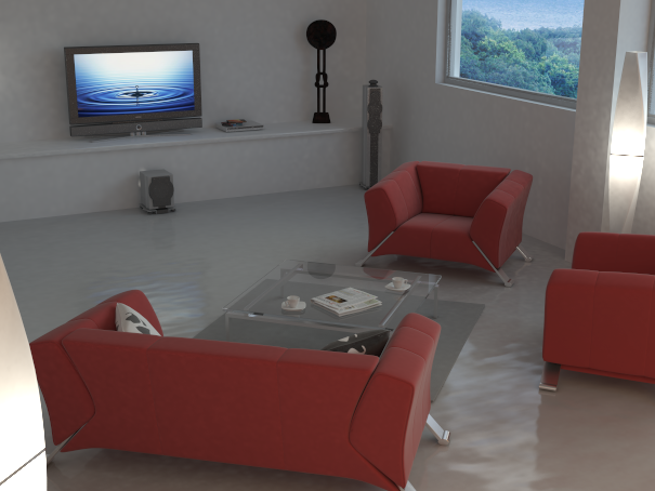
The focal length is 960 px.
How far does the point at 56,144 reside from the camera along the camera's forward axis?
943 cm

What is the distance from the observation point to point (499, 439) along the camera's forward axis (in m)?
4.96

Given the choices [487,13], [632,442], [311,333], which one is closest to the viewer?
[632,442]

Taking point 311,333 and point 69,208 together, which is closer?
point 311,333

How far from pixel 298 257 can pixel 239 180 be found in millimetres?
2304

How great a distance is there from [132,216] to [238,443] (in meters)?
5.33

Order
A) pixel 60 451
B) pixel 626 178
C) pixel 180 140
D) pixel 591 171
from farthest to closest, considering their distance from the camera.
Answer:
1. pixel 180 140
2. pixel 591 171
3. pixel 626 178
4. pixel 60 451

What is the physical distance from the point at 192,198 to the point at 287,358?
5993 mm

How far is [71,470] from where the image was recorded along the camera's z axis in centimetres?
466

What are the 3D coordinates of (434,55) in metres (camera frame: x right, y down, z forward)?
(1.09, -1.93, 9.75)

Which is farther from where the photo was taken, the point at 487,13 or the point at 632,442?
the point at 487,13

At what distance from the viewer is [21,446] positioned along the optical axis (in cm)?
259

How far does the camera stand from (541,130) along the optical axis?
836 cm

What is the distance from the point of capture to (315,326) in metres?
5.89

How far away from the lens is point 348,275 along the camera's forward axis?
665 cm

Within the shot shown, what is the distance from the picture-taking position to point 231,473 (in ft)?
15.2

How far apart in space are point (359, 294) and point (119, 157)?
4169 mm

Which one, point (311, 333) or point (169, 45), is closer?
point (311, 333)

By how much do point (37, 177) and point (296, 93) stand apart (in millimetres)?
3085

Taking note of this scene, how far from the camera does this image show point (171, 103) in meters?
9.93

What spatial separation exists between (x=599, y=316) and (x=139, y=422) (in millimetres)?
2610

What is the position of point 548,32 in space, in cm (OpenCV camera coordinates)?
(192, -185, 832)

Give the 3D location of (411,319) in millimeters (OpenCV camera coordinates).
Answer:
(415, 364, 4702)
